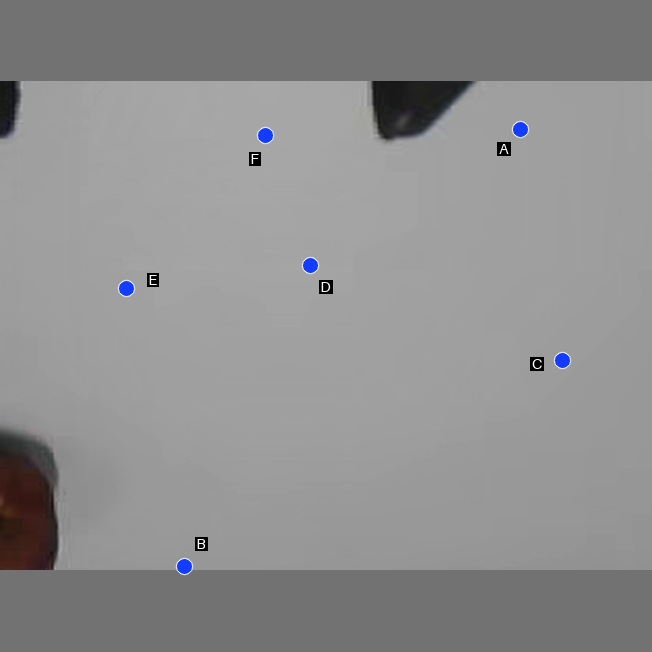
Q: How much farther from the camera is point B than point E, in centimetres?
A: Close to 12.6 centimeters.
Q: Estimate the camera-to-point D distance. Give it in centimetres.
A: Its depth is about 43.0 centimeters.
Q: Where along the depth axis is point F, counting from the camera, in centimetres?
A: Somewhere near 38.9 centimeters.
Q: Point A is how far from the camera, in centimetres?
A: Somewhere near 40.1 centimeters.
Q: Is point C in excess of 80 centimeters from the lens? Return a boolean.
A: false
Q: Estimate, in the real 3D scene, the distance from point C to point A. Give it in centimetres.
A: They're about 12.6 centimeters apart.
